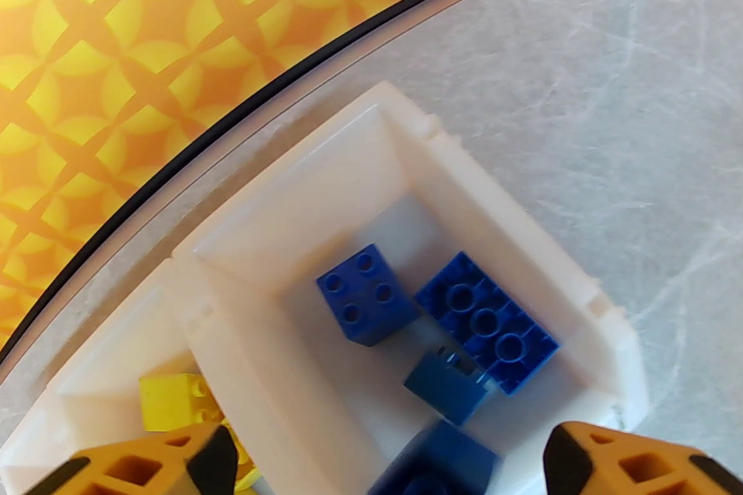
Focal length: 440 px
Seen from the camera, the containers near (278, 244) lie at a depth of 20 centimeters.
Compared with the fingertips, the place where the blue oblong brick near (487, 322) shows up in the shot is higher.
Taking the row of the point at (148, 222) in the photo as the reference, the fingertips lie below it.
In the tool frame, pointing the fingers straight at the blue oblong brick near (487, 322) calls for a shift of 6 centimeters to the right and 4 centimeters down.
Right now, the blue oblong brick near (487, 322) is 11 centimeters from the gripper tips.
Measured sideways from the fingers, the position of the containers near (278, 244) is 4 centimeters to the left.
